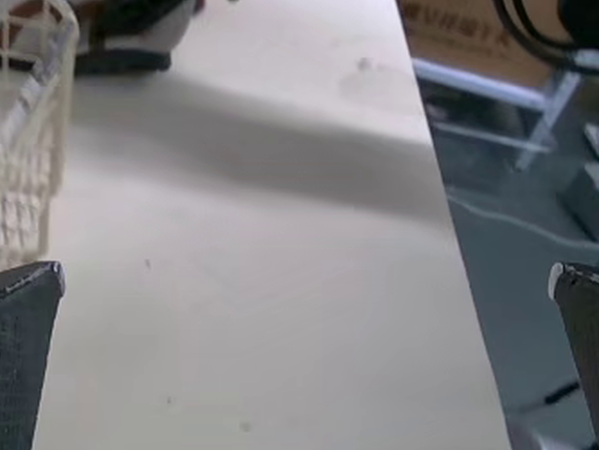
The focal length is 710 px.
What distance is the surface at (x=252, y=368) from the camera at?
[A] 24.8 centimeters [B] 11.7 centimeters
[A]
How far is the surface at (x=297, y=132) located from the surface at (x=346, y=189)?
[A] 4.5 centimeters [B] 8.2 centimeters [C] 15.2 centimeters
[A]
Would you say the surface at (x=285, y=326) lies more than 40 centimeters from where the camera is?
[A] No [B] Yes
[A]
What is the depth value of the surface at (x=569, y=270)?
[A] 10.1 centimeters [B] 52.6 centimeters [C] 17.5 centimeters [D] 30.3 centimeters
[A]
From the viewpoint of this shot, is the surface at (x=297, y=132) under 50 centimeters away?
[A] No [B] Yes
[B]
